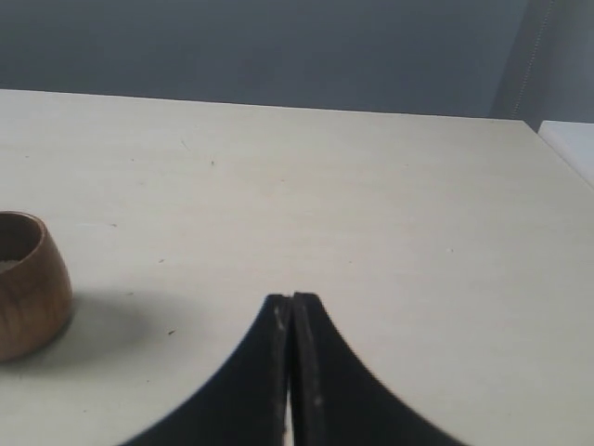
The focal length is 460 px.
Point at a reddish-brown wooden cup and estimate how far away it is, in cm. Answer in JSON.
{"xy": [29, 284], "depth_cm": 27.1}
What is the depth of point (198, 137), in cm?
57.7
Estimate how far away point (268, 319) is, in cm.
9.9
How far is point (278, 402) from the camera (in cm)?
7.0
